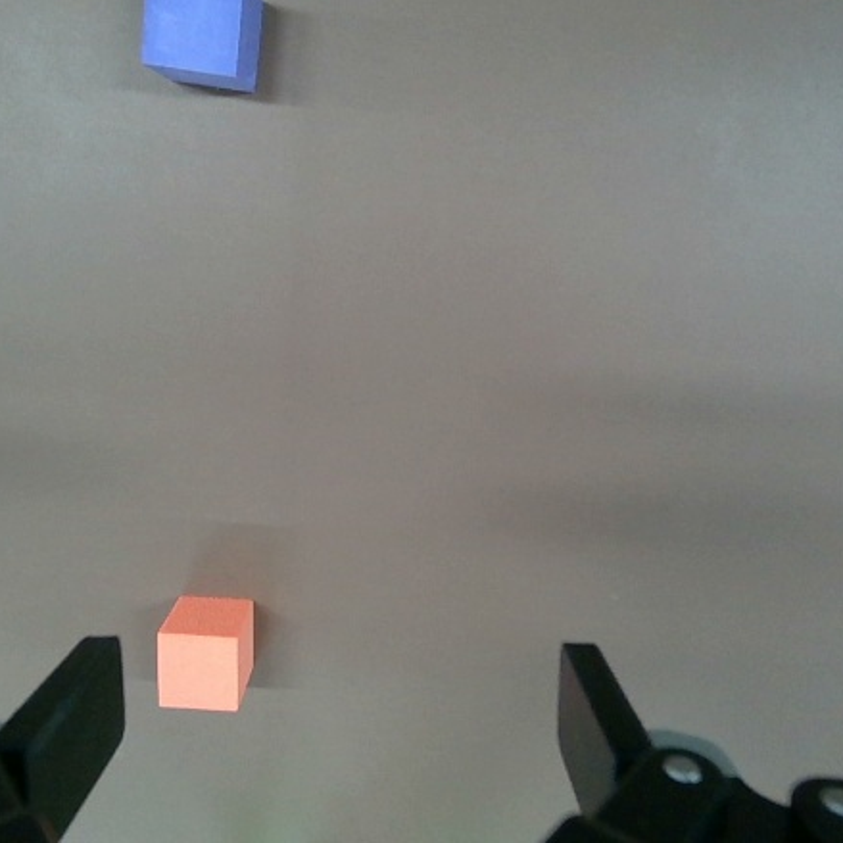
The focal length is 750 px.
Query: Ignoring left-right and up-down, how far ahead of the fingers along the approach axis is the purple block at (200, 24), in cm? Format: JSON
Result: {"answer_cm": 32.1}
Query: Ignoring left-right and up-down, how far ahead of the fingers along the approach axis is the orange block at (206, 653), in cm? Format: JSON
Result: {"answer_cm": 37.1}
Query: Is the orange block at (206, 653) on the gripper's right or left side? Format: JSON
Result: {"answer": "left"}
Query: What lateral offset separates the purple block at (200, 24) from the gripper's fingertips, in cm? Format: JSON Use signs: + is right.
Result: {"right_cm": -10.6}
